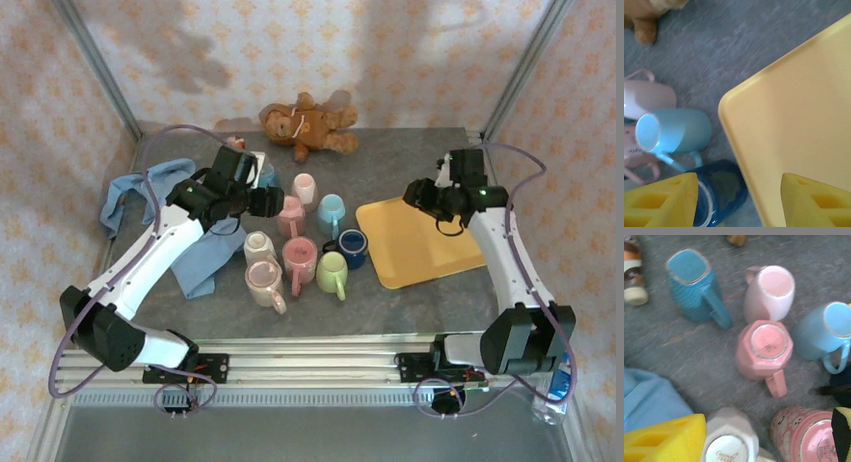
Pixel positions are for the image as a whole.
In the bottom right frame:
**Question:** Horizontal and vertical move so the jaws point at the white mug at pixel (728, 443)?
**Answer:** Slide 1.7 in left and 4.0 in down.

**Question:** What's the straight-line gap from fingertip to the patterned pink mug at pixel (799, 434)?
**Answer:** 5.3 in in a straight line.

**Question:** Looking at the gripper, is the light blue mug at pixel (827, 330) off to its left or its right?
**Answer:** Easy: right.

**Question:** gripper pushed 4 in where it points... still short of the light blue mug at pixel (827, 330)? Write 1 for yes and 0 for no.
**Answer:** 1

**Question:** camera view, up or down, to get the fingers pointed at the pale pink mug at pixel (770, 291)
**Answer:** Up.

**Question:** Where is the teal mug at pixel (693, 282) vertically relative to where my hand is pointing, in the wrist camera image?
**Answer:** That's 1.8 in up, gripper frame.

